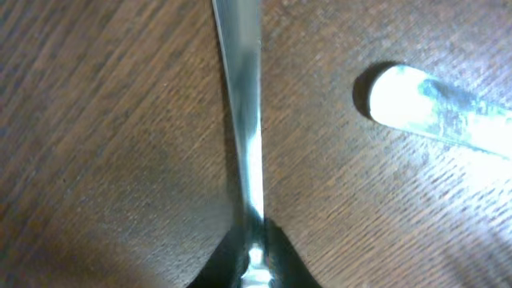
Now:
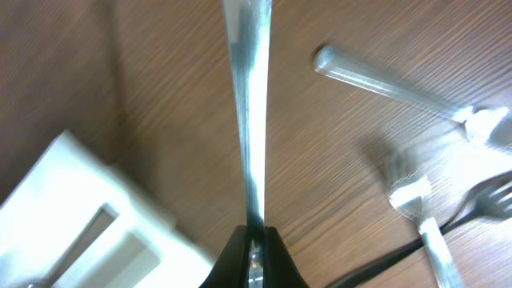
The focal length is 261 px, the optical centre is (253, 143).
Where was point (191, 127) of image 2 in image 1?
[94, 255]
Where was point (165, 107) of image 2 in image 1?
[26, 220]
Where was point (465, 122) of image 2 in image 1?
out of view
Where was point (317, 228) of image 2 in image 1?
out of view
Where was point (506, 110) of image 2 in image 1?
out of view
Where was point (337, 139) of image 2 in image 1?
[406, 258]
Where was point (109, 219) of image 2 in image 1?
out of view
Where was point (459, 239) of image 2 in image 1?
out of view
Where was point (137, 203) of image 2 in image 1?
out of view
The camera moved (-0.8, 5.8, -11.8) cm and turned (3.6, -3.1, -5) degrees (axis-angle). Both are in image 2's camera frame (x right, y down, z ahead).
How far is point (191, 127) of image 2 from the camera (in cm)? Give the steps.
In image 1: (94, 255)
Lens distortion: small
Without the rotation = (94, 255) rotated by (-3.6, 3.1, 5) degrees = (99, 257)
Shift in y = 257 - 127 = 130 px
Pixels from centre = 257 - 143 = 114 px
Depth = (focal length * move down - pixels from centre * move ahead) / shift = (261 * 5.8 - 114 * (-11.8)) / 130 = (1513.8 - (-1345.2)) / 130 = 2859 / 130 = 22.0 cm
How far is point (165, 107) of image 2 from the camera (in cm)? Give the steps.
In image 1: (26, 220)
Lens distortion: small
Without the rotation = (26, 220) rotated by (-3.6, 3.1, 5) degrees = (40, 215)
Shift in x = 40 - 165 = -125 px
Pixels from centre = 40 - 253 = -213 px
Depth = (focal length * move right - pixels from centre * move ahead) / shift = (261 * (-0.8) - (-213) * (-11.8)) / (-125) = (-208.8 - 2513.4) / (-125) = -2722.2 / (-125) = 21.8 cm
